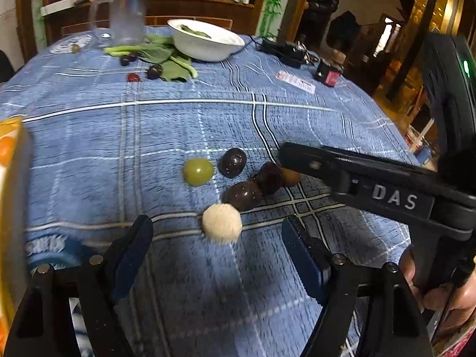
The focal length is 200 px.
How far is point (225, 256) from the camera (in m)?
0.14
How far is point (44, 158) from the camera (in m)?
0.16
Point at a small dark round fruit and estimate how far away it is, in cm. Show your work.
Pixel: (232, 163)
Opposite edges: (223, 175), (242, 150)
Apparent size = √((242 - 223)² + (175 - 150)²) = 31 px
True size ≈ 2.8 cm
Distance from the camera = focal length × true size / apparent size = 200 × 2.8 / 31 = 18.1 cm
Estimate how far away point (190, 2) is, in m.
0.77
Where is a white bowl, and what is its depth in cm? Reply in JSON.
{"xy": [204, 47], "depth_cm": 30.6}
